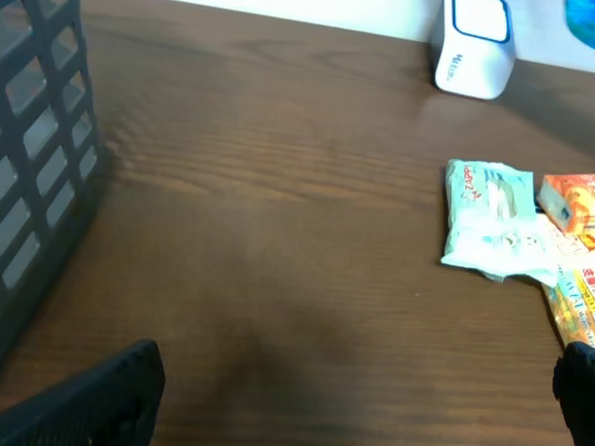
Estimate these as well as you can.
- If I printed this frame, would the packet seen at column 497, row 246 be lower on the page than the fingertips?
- no
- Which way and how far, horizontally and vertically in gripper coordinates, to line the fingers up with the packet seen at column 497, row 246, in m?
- 0.102 meters to the right and 0.072 meters down
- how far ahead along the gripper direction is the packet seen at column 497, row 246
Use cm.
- about 18.4 centimeters
